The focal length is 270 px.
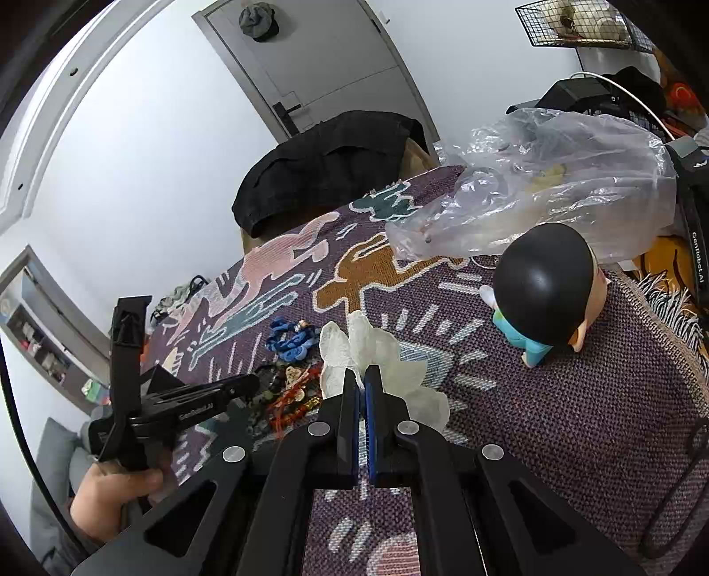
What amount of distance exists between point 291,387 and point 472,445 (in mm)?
154

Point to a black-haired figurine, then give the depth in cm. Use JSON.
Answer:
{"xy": [550, 288], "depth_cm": 10.1}

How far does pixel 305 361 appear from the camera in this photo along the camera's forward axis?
0.258m

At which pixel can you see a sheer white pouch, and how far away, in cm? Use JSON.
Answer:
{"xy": [377, 355], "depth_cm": 14.3}

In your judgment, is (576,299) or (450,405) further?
(450,405)

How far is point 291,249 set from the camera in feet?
1.485

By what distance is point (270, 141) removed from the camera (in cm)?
134.5

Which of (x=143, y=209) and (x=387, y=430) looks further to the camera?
(x=143, y=209)

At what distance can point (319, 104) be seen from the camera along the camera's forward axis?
1243 mm

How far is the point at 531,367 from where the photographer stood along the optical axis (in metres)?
0.149

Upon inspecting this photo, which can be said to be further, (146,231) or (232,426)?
(146,231)

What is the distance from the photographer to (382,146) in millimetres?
509

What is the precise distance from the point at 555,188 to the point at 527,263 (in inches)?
2.54

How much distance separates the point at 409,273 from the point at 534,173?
6.28 inches

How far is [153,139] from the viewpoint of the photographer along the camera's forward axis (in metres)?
1.133

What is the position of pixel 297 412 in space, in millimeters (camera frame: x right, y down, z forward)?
(-50, 88, 209)

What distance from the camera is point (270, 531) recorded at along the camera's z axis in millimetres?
40

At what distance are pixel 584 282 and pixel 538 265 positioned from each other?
2.5 centimetres

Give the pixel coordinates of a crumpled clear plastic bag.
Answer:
(554, 186)

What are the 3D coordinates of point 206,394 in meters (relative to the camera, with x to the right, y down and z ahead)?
(-0.117, 0.069, 0.179)
